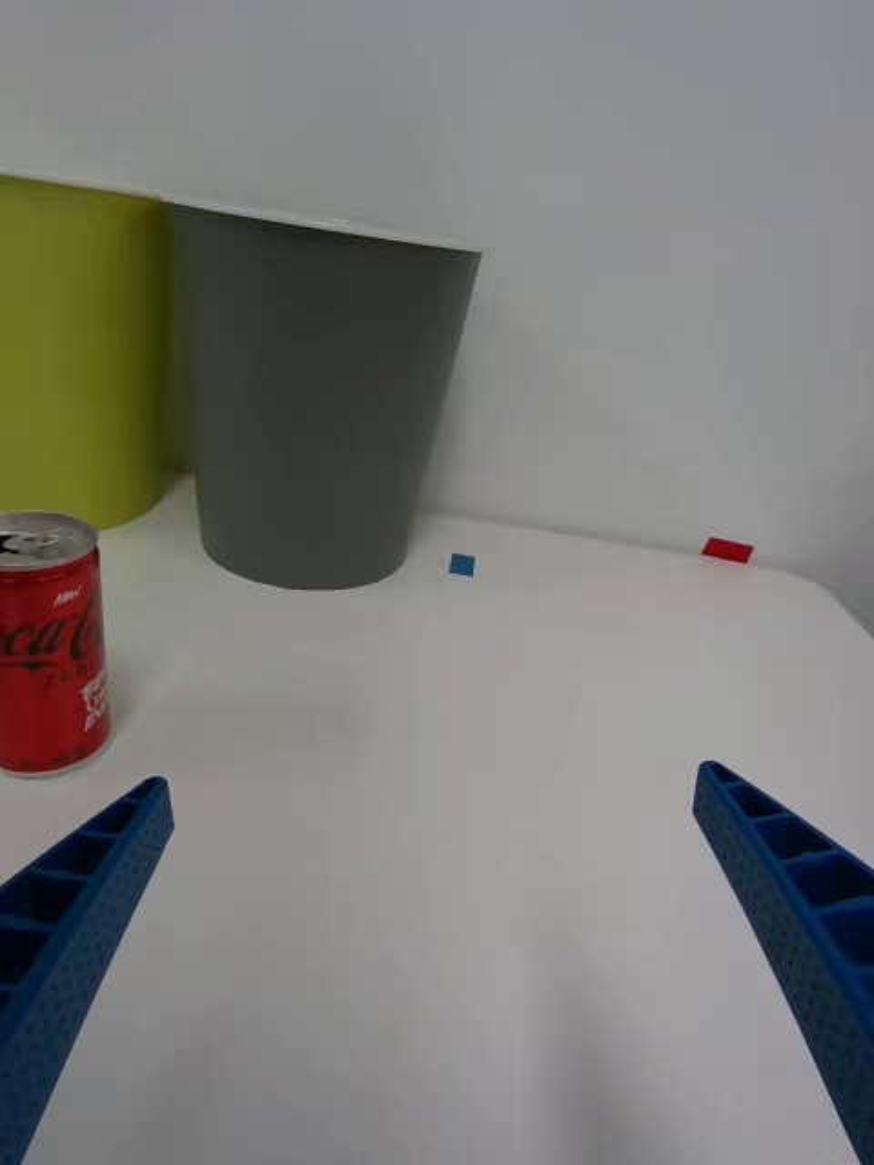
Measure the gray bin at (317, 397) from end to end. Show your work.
Real span ≈ 22.6 cm
Edge pixels: (271, 583), (327, 230)
Span in pixels = √((327 − 271)² + (583 − 230)²) = 357 px
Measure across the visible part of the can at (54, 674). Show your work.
Real span ≈ 11.1 cm
Edge pixels: (54, 514), (54, 774)
Span in pixels = 774 − 514 = 260 px
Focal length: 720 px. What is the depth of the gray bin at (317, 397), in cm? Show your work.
Depth = focal length × real span / span in pixels = 720 × 22.6 / 357 = 45.6 cm
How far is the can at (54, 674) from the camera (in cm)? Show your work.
Depth = focal length × real span / span in pixels = 720 × 11.1 / 260 = 30.7 cm
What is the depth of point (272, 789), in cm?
32.2
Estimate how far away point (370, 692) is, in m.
0.40
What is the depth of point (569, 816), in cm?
33.5
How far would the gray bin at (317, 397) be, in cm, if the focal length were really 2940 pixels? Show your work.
Depth = focal length × real span / span in pixels = 2940 × 22.6 / 357 = 186.1 cm
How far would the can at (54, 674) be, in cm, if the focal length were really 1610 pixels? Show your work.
Depth = focal length × real span / span in pixels = 1610 × 11.1 / 260 = 68.7 cm
